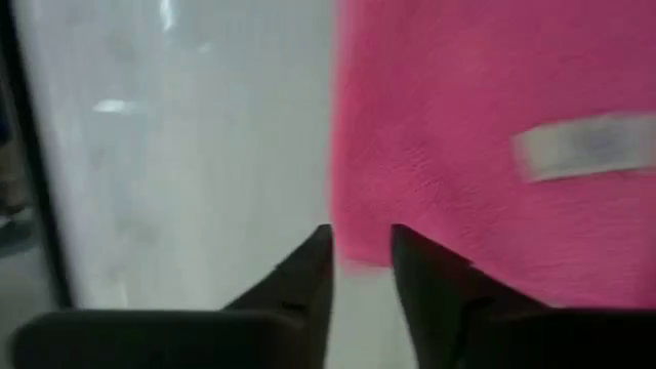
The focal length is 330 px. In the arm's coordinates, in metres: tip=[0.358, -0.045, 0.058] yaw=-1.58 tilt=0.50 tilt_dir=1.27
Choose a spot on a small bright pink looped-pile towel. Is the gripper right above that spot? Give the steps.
Small bright pink looped-pile towel: pixel (465, 71)
Spot straight below the gripper: (411, 201)
Gap right in the image ~ 0.021 m
Gap up in the image ~ 0.060 m
Image right, in the arm's axes = (cos(yaw), sin(yaw)) = (cos(-1.58), sin(-1.58)) = (-0.009, -1.000)
Image up, in the arm's axes = (-sin(yaw), cos(yaw)) = (1.000, -0.009)
Move = gap right * image right + gap up * image up = 0.021 * (-0.009, -1.000) + 0.060 * (1.000, -0.009) = (0.060, -0.022) m
New position = tip + move = (0.358, -0.045) + (0.060, -0.022) = (0.418, -0.067) m
Distance to move = sqrt(0.060**2 + (-0.022)**2) = 0.064 m
Lined up (within 0.02 m)? 0.064 >= 0.02, so no
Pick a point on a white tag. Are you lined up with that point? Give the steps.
White tag: pixel (602, 144)
Spot straight below the gripper: (411, 201)
Gap right in the image ~ 0.072 m
Gap up in the image ~ 0.032 m
Image right, in the arm's axes = (cos(yaw), sin(yaw)) = (cos(-1.58), sin(-1.58)) = (-0.009, -1.000)
Image up, in the arm's axes = (-sin(yaw), cos(yaw)) = (1.000, -0.009)
Move = gap right * image right + gap up * image up = 0.072 * (-0.009, -1.000) + 0.032 * (1.000, -0.009) = (0.031, -0.072) m
New position = tip + move = (0.358, -0.045) + (0.031, -0.072) = (0.389, -0.117) m
Distance to move = sqrt(0.031**2 + (-0.072)**2) = 0.078 m
Lined up (within 0.02 m)? 0.078 >= 0.02, so no
